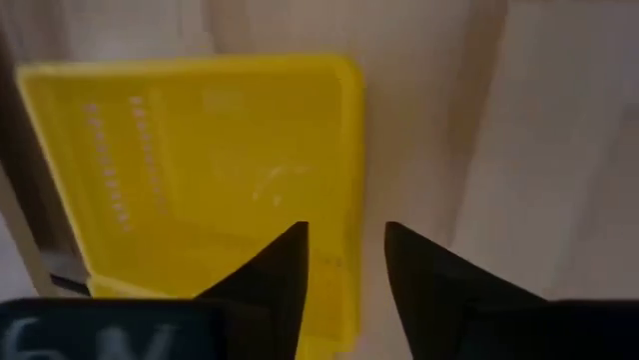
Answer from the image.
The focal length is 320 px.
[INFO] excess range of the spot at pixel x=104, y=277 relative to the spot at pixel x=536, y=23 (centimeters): 5
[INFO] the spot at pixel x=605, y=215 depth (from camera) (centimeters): 14
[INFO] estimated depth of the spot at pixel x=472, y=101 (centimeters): 14
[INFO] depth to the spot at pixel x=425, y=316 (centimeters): 8
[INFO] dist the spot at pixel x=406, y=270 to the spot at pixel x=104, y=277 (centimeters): 17
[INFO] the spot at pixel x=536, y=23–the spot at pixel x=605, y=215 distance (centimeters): 9
